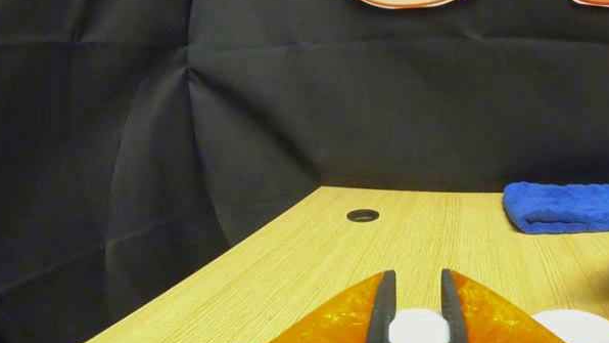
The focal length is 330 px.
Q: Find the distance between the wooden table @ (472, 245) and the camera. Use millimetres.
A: 416 mm
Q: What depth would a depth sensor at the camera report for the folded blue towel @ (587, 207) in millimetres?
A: 380 mm
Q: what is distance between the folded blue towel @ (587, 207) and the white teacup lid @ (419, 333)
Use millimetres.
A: 498 mm
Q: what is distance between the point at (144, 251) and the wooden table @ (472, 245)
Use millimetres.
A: 601 mm
